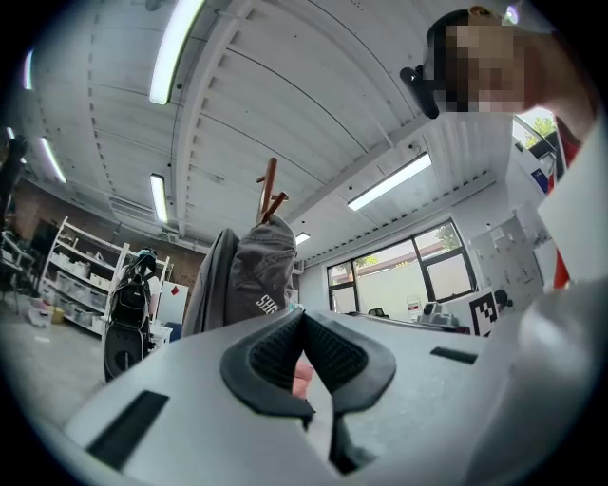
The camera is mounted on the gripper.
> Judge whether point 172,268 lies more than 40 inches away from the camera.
Yep
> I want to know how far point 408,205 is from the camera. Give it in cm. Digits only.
246.2
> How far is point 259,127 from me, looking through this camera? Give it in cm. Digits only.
129.7
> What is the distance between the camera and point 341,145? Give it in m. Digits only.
1.517
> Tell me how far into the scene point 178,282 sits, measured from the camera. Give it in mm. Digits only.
2696
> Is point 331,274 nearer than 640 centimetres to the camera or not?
Yep
